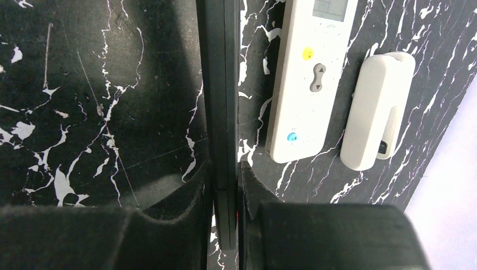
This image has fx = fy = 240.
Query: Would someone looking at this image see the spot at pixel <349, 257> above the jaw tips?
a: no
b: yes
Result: a: no
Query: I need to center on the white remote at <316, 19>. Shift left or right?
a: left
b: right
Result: b: right
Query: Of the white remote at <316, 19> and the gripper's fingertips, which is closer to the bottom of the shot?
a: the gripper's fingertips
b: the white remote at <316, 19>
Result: a: the gripper's fingertips
